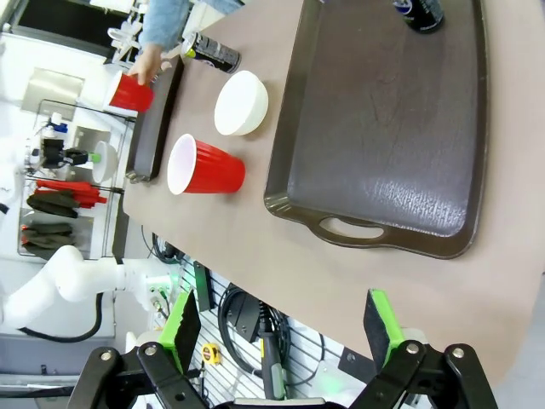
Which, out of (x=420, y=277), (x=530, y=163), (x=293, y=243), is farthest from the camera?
(x=293, y=243)

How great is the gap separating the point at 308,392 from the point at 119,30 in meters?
1.967

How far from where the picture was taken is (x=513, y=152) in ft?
0.752

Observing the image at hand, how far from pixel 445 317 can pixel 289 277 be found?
222 millimetres

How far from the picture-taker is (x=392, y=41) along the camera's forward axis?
0.333 metres

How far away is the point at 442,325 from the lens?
0.264 meters

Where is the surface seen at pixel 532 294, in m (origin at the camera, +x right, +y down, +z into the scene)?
(0.234, 0.075, 0.201)

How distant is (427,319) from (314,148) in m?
0.261

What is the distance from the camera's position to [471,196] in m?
0.257

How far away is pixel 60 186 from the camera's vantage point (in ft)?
10.445

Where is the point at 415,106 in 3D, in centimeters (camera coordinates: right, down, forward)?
(15.9, -11.7, 30.9)

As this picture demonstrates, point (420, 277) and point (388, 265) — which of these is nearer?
point (420, 277)

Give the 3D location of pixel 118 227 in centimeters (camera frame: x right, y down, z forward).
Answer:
(-202.7, 20.9, 371.4)

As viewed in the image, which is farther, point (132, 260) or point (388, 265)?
point (132, 260)

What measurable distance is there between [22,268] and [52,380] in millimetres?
1954

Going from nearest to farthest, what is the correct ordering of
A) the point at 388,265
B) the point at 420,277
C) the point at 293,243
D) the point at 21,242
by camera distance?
1. the point at 420,277
2. the point at 388,265
3. the point at 293,243
4. the point at 21,242

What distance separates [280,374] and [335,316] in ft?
0.949

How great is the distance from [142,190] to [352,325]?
812 mm

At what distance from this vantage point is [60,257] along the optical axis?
784 mm

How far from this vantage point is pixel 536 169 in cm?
20.9

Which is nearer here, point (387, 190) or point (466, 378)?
point (466, 378)

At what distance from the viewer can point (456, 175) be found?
0.271 m

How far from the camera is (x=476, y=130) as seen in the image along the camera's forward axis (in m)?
0.257
